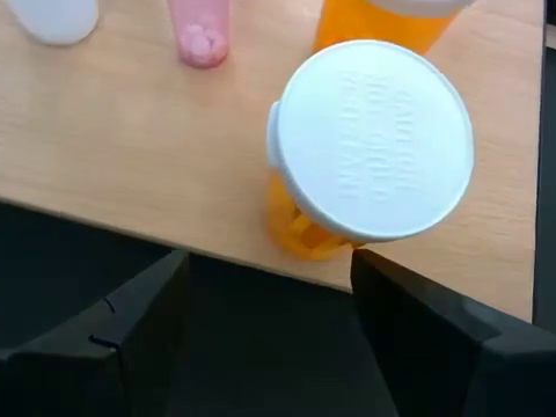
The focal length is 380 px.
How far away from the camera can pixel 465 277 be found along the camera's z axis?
0.489ft

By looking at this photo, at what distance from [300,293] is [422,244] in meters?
0.062

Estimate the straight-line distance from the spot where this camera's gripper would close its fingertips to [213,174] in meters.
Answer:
0.062

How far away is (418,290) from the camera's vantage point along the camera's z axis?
8.1cm

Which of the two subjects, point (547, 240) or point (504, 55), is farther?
point (547, 240)

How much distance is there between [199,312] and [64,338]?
12.4 cm

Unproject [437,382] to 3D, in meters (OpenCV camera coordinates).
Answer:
(0.029, 0.032, 0.072)

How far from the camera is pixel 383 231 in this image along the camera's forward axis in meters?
0.081

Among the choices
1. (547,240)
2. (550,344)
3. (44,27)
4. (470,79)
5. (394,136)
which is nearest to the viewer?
(550,344)

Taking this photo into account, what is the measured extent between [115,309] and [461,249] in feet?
0.428

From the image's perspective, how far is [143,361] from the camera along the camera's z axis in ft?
0.224

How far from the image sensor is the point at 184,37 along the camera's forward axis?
0.145 metres

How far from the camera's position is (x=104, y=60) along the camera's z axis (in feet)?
0.534

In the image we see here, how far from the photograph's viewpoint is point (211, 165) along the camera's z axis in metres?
0.156

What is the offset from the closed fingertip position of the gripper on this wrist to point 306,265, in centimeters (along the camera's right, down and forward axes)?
(1.0, 0.3, 3.9)

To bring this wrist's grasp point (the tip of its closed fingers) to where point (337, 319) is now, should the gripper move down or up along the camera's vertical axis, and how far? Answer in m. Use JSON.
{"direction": "down", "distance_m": 0.035}

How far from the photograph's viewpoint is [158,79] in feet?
0.534

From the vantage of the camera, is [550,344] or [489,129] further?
[489,129]

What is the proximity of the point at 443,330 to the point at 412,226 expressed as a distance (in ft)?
0.072

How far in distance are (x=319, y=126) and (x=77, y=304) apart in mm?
142

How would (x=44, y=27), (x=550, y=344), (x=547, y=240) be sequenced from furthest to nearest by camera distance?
(x=547, y=240)
(x=44, y=27)
(x=550, y=344)

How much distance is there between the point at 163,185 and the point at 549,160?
206 millimetres

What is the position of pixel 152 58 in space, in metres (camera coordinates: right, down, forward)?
(-0.057, -0.067, 0.165)

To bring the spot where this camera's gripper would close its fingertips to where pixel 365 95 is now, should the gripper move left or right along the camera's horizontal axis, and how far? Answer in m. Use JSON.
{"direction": "right", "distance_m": 0.019}

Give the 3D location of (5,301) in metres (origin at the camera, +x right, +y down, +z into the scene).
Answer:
(-0.125, 0.043, 0.162)

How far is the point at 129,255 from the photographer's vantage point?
166 millimetres

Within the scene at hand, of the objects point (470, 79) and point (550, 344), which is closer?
point (550, 344)
